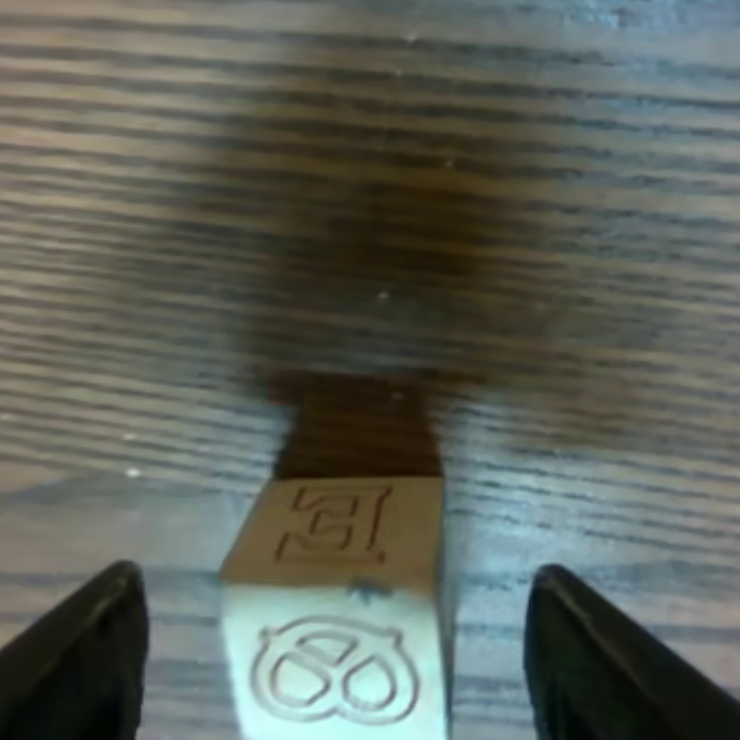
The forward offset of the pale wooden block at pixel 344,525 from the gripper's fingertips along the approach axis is 0.010 m.
